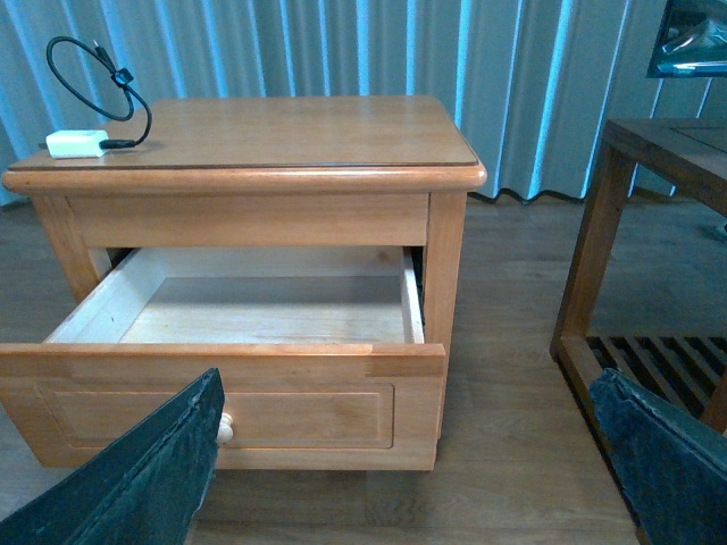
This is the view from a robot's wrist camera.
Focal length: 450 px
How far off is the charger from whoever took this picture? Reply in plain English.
The camera is separated from the charger by 45.9 centimetres.
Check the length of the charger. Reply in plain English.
Lengthwise, the charger comes in at around 5.2 centimetres.
